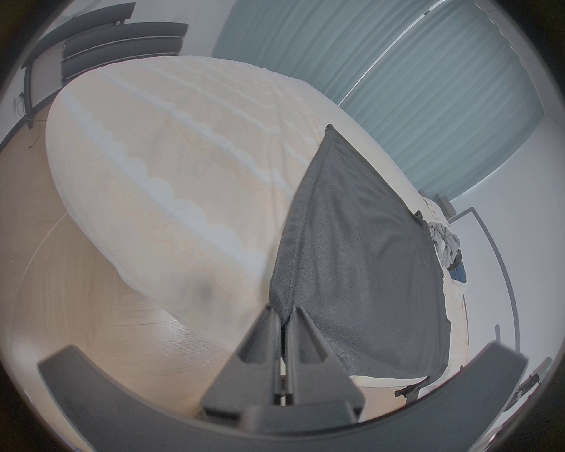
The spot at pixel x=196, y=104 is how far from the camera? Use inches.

5.4 in

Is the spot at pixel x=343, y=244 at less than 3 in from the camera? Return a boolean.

false

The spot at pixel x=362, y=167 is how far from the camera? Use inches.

12.1 in

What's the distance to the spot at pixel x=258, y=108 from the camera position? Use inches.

8.1 in

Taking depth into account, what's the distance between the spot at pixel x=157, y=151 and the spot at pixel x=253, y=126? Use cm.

12.0 cm

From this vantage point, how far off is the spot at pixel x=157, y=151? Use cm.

9.1 cm

